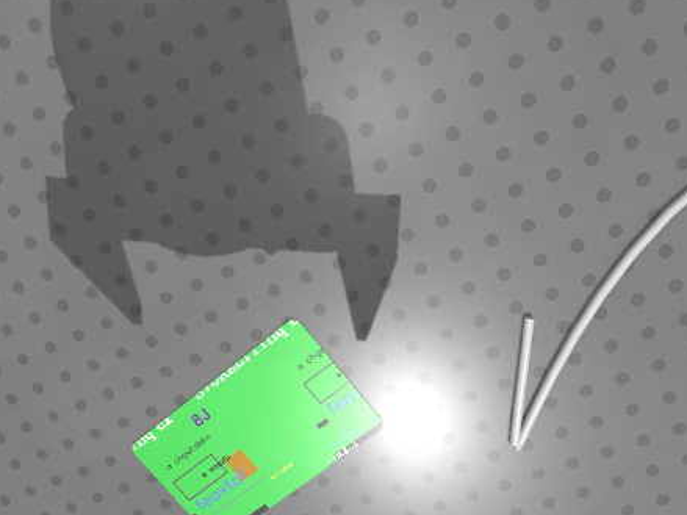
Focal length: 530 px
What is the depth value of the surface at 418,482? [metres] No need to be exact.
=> The surface at 418,482 lies at roughly 0.20 m from the camera.
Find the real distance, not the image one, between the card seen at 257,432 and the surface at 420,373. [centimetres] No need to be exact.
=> distance from the card seen at 257,432 to the surface at 420,373 is roughly 7 cm
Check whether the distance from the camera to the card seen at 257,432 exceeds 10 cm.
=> Yep.
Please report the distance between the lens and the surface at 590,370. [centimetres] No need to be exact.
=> The surface at 590,370 has a depth from the camera of 19 cm.
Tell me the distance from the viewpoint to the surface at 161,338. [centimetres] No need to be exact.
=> In this image, the depth of the surface at 161,338 is roughly 19 cm.
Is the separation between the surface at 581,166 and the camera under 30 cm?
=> Yep.
